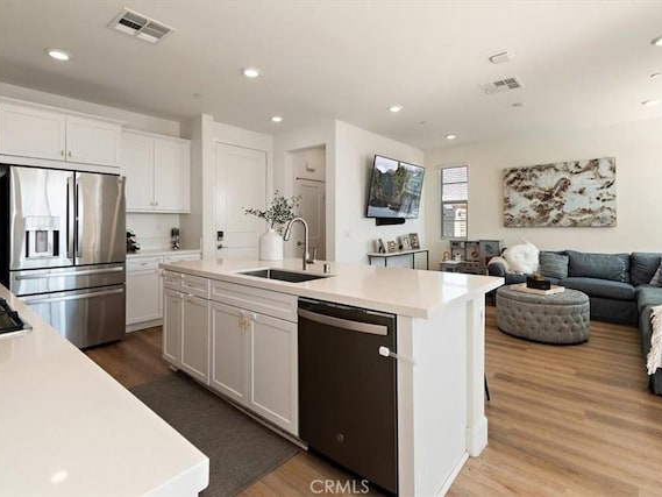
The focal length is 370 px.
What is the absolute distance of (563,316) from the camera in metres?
3.63

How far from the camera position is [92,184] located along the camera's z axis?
3808mm

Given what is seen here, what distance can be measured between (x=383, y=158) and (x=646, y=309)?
3571 millimetres

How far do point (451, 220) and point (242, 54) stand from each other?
193 inches

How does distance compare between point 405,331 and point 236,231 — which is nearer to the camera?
point 405,331

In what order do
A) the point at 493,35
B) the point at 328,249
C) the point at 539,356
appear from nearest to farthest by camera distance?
the point at 493,35, the point at 539,356, the point at 328,249

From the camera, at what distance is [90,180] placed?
149 inches

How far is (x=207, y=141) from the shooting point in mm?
4843

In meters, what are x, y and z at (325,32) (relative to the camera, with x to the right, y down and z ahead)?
(-0.04, -1.61, 2.73)

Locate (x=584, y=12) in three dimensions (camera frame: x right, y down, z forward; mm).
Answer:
(1720, -1599, 2436)

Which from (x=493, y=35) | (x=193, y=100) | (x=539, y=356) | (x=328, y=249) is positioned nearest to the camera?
(x=493, y=35)

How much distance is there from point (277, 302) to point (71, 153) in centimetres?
312

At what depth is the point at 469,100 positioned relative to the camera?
4.19m

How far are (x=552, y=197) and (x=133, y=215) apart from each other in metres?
6.06

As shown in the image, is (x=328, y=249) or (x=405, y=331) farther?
(x=328, y=249)

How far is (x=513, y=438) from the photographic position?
211 centimetres

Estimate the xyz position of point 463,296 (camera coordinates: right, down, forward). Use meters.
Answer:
(0.62, 0.22, 1.70)

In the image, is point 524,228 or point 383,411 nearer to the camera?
point 383,411

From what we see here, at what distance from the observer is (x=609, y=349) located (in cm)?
351

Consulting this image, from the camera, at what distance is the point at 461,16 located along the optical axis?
2510mm

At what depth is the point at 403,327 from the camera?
4.91ft

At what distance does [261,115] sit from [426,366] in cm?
410

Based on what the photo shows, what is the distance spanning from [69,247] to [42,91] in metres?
1.73
